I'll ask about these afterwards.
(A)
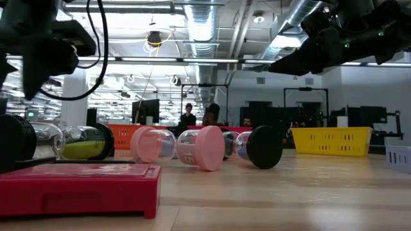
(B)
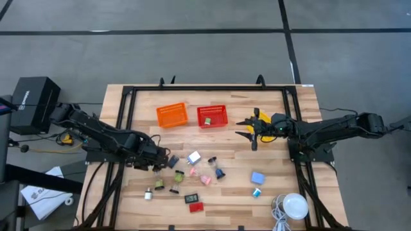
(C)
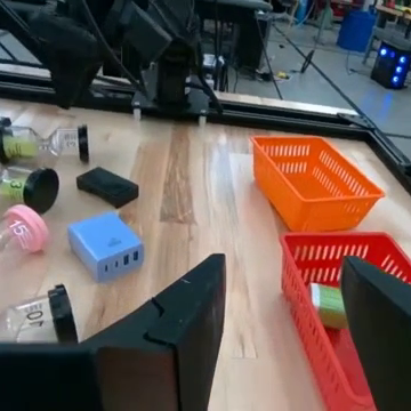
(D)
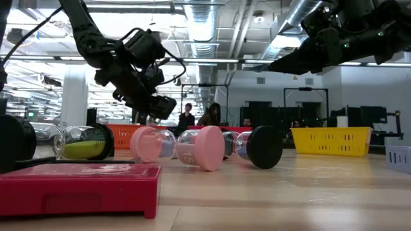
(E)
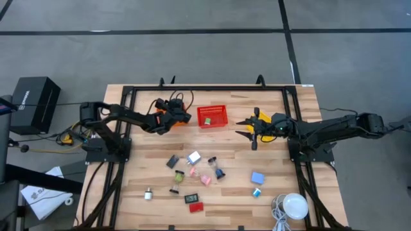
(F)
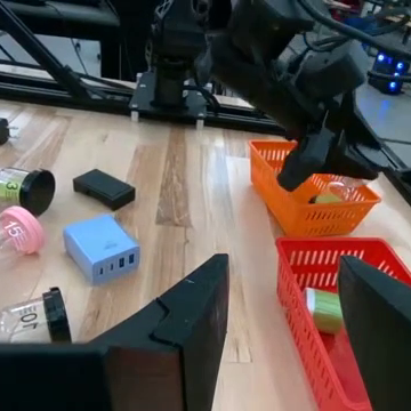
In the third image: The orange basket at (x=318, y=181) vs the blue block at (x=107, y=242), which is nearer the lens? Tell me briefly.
Looks like the blue block.
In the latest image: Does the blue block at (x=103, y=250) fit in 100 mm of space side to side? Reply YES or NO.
YES
